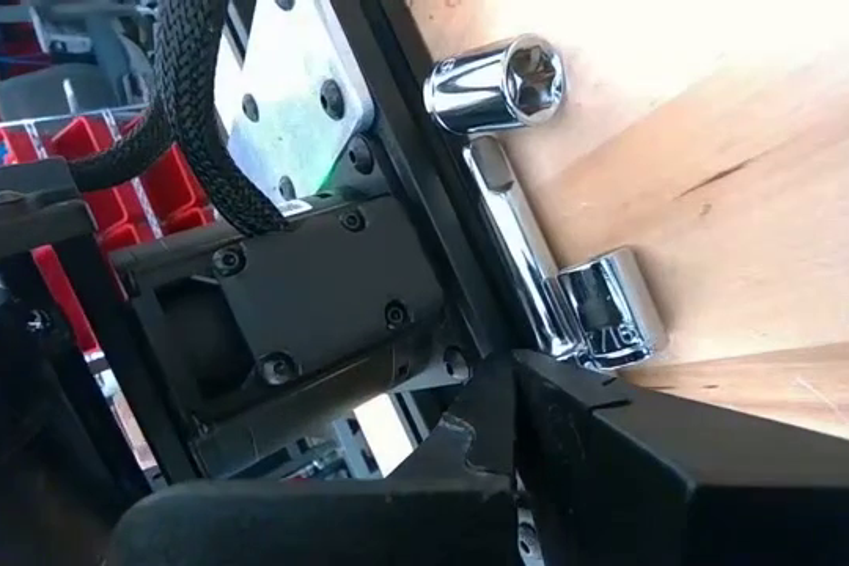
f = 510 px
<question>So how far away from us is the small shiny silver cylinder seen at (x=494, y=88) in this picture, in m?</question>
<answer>About 0.098 m from the camera.</answer>
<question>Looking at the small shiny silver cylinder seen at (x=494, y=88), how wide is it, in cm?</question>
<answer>1.6 cm</answer>
